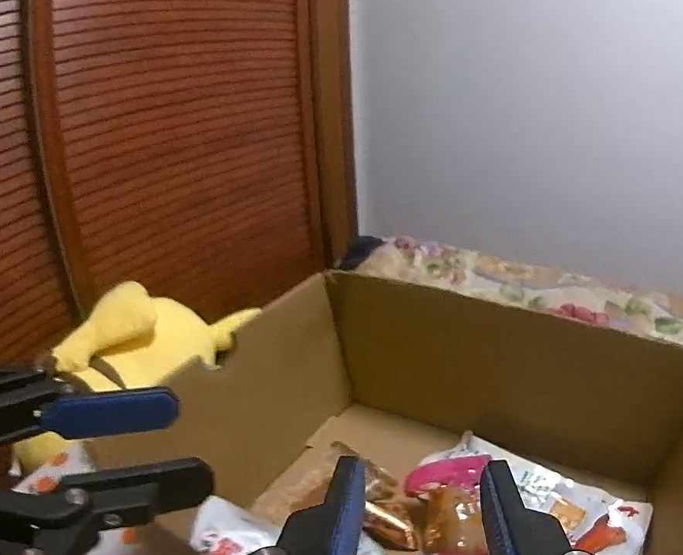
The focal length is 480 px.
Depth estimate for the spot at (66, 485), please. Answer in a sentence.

From the lens, the spot at (66, 485) is about 11.7 cm away.

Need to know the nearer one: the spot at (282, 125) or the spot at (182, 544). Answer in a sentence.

The nearer to the camera, of the spot at (282, 125) and the spot at (182, 544), is the spot at (182, 544).

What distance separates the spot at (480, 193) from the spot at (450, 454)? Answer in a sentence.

The spot at (480, 193) and the spot at (450, 454) sit about 185.6 cm from each other.

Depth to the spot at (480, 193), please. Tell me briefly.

The spot at (480, 193) is at a depth of 203.0 cm.

